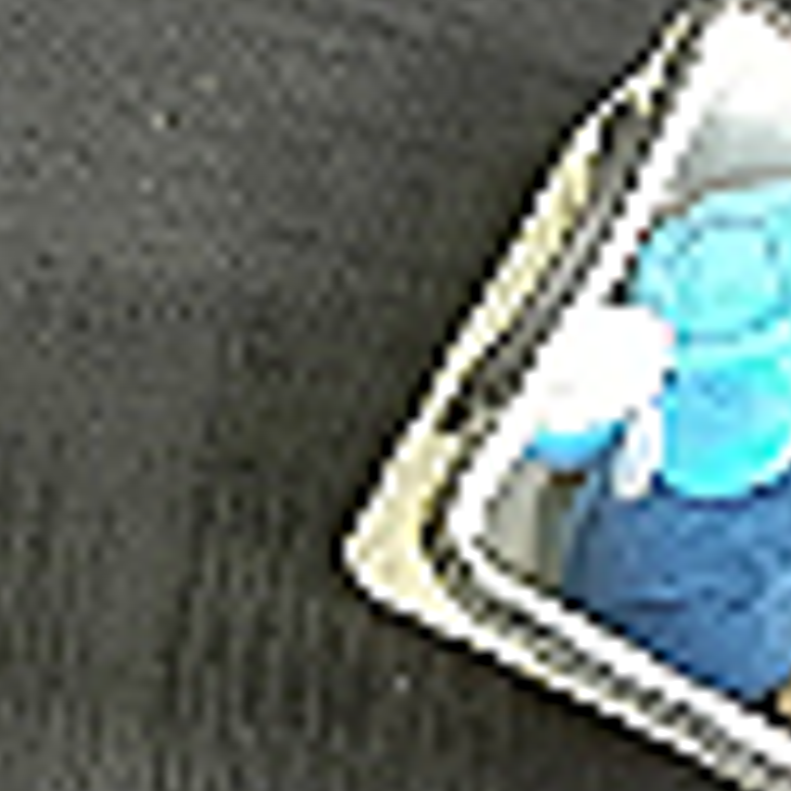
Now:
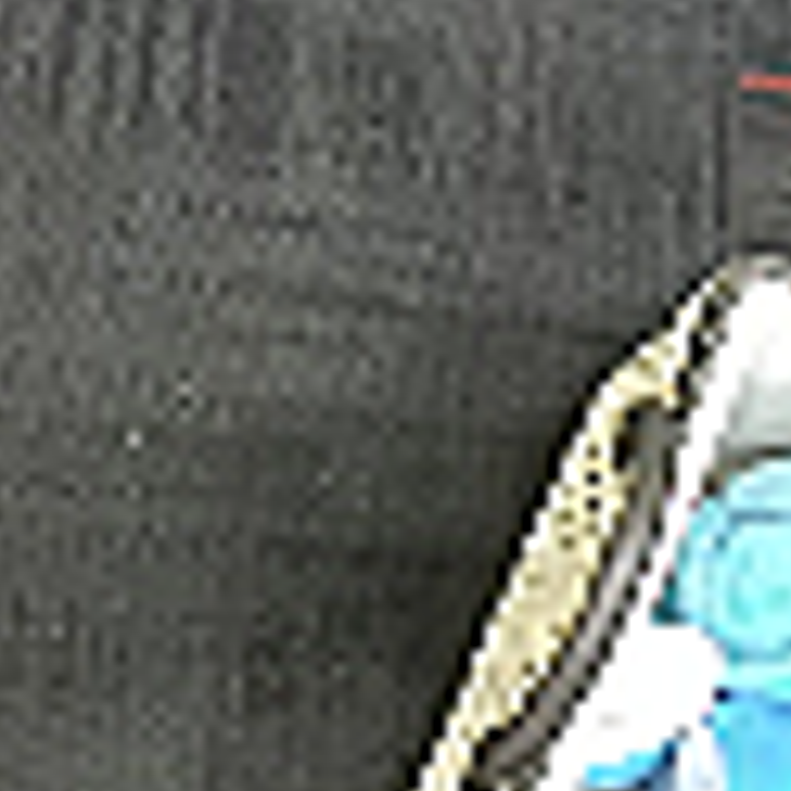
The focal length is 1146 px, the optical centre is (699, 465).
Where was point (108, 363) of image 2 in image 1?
[133, 46]
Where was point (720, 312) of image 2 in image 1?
[699, 30]
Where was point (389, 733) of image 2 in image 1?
[371, 410]
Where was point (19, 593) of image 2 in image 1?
[45, 242]
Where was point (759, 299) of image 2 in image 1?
[734, 29]
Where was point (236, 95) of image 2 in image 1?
out of view
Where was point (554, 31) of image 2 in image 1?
out of view
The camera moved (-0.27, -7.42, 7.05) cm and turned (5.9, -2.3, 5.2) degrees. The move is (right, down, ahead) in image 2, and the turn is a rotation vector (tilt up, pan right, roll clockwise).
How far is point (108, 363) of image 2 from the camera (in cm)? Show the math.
Same point in image 1: (133, 46)
Lens distortion: small
Without the rotation = (133, 46) rotated by (-5.9, 2.3, -5.2) degrees = (176, 229)
Shift in y = 229 - 363 = -134 px
Pixels from centre = 229 - 465 = -236 px
Depth = (focal length * move down - pixels from centre * move ahead) / shift = (1146 * (-7.42) - (-236) * 7.05) / (-134) = (-8503.32 - (-1663.8)) / (-134) = -6839.52 / (-134) = 51.0 cm
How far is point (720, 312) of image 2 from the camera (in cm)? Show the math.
Same point in image 1: (699, 30)
Lens distortion: small
Without the rotation = (699, 30) rotated by (-5.9, 2.3, -5.2) degrees = (711, 160)
Shift in y = 160 - 312 = -152 px
Pixels from centre = 160 - 465 = -305 px
Depth = (focal length * move down - pixels from centre * move ahead) / shift = (1146 * (-7.42) - (-305) * 7.05) / (-152) = (-8503.32 - (-2150.25)) / (-152) = -6353.07 / (-152) = 41.8 cm
